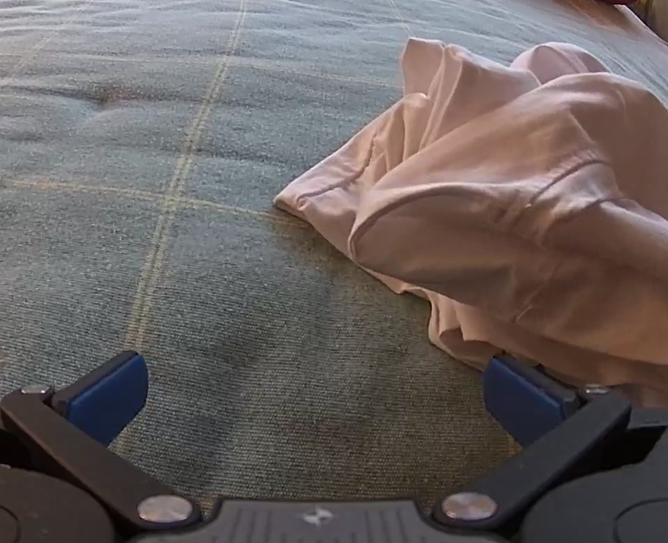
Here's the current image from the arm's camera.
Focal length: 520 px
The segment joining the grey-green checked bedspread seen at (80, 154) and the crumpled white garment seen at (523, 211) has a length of 23.2 cm.
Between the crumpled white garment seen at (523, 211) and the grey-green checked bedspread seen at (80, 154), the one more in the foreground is the crumpled white garment.
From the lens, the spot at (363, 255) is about 18.5 cm away.
